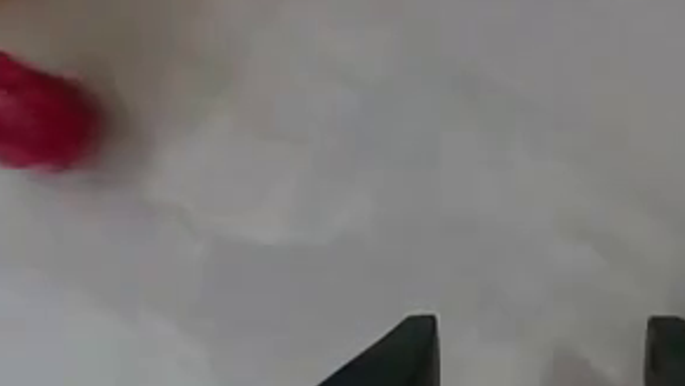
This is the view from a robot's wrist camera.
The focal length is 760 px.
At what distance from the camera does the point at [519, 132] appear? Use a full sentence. Relative to the camera, the point at [519, 132] sits at a depth of 15.9 centimetres.
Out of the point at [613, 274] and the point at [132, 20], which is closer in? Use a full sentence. Comparing the point at [613, 274] and the point at [132, 20], the smaller distance from the camera belongs to the point at [613, 274].
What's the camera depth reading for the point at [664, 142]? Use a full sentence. Measured from the camera, the point at [664, 142] is 14.4 centimetres away.
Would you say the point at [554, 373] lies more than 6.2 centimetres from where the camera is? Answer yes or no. yes
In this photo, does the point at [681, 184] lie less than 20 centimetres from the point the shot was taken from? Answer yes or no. yes
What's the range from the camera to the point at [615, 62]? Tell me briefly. The depth of the point at [615, 62] is 15.3 centimetres.
